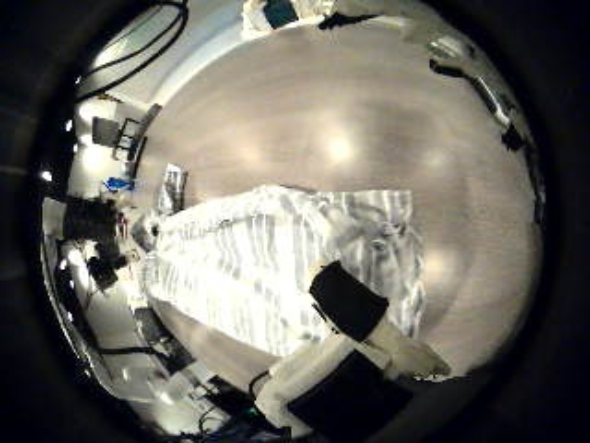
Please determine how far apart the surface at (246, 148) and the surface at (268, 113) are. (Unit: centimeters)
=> 7.3 cm
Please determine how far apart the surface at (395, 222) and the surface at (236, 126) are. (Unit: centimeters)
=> 29.3 cm
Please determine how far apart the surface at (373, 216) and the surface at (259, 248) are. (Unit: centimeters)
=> 13.6 cm
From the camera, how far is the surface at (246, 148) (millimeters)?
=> 211 mm
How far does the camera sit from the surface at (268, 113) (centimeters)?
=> 20.1 cm
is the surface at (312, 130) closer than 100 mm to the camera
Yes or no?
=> no
